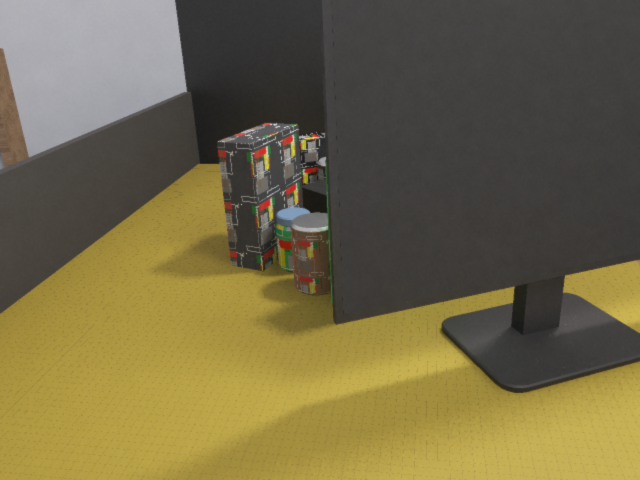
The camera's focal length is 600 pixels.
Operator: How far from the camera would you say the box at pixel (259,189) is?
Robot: 0.954 m, roughly.
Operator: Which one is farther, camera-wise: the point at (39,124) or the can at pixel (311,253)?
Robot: The farther one is the point at (39,124).
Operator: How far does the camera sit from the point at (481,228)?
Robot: About 0.669 m.
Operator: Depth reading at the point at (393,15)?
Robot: It's about 0.552 m away.
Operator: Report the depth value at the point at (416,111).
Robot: Its depth is about 0.594 m.
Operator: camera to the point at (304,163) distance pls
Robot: Approximately 1.241 m.
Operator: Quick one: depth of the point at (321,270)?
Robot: Maybe 0.891 m.
